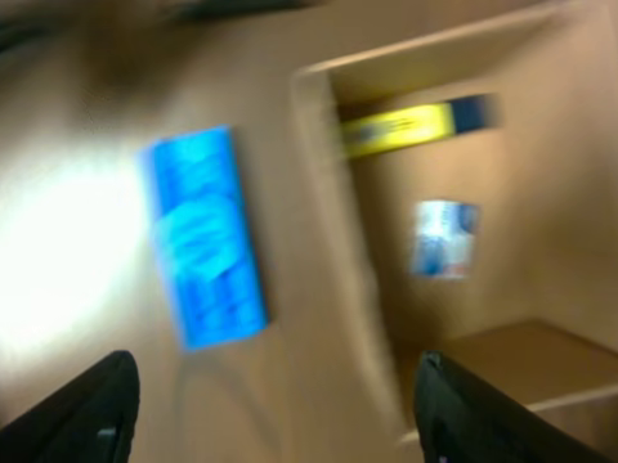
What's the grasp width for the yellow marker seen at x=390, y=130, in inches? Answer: 1.0
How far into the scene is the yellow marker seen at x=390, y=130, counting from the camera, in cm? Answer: 28.5
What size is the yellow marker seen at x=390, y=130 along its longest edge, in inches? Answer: 2.9
